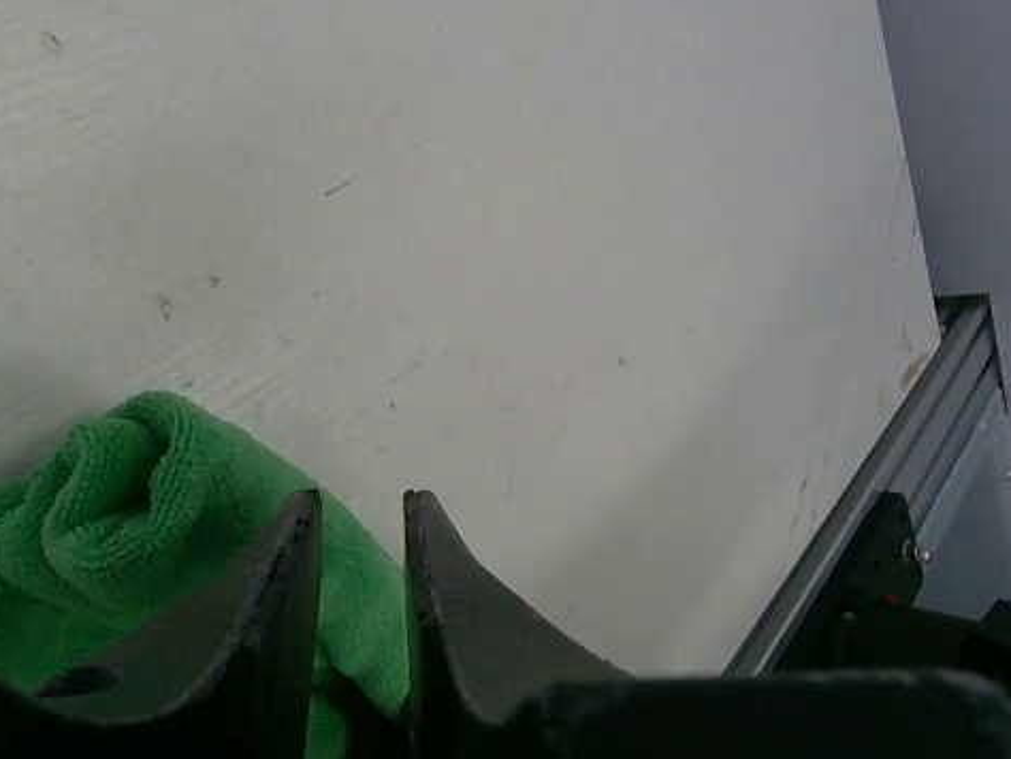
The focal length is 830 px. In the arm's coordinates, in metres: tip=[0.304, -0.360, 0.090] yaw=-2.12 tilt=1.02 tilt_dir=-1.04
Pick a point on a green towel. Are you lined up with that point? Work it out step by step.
Green towel: at (52, 563)
Going straight down, the gripper lands at: (183, 459)
Offset right in the picture ≈ -0.042 m
Offset up in the picture ≈ -0.013 m
Picture right, in the arm's axes = (cos(yaw), sin(yaw)) = (cos(-2.12), sin(-2.12)) = (-0.522, -0.853)
Picture up, in the arm's axes = (-sin(yaw), cos(yaw)) = (0.853, -0.522)
Move = offset right × picture right + offset up × picture up = -0.042 × (-0.522, -0.853) + (-0.013) × (0.853, -0.522) = (0.011, 0.043) m
Goal = tip + move = (0.304, -0.360) + (0.011, 0.043) = (0.315, -0.317) m
Distance to move = √(0.011² + 0.043²) = 0.044 m
Lined up (within 0.02 m)? 0.044 ≥ 0.02, so no
